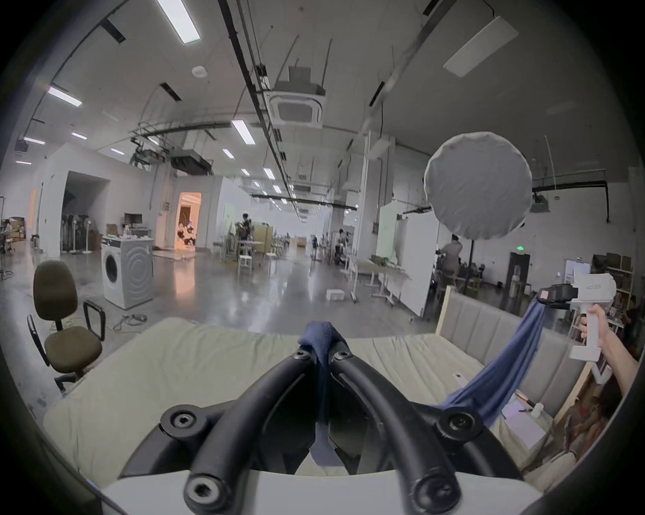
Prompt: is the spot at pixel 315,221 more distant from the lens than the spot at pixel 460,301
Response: yep

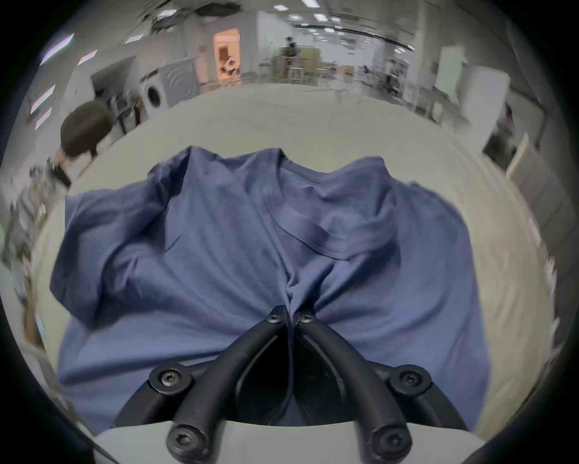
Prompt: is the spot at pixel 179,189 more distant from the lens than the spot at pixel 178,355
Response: yep

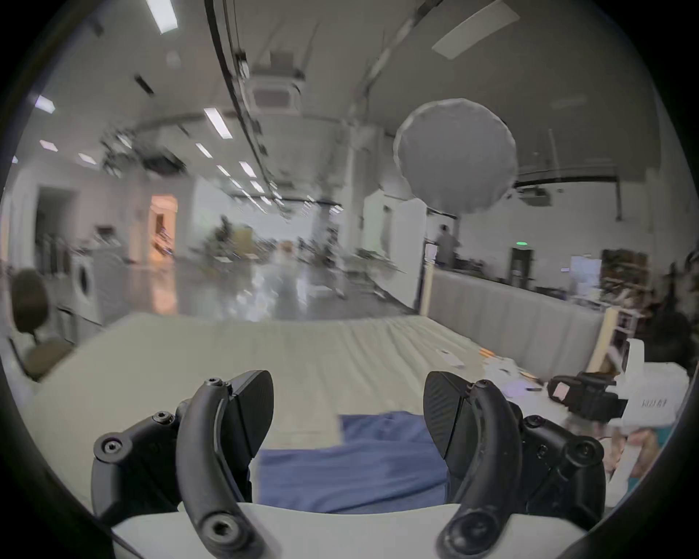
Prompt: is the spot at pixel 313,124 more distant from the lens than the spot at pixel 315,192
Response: nope

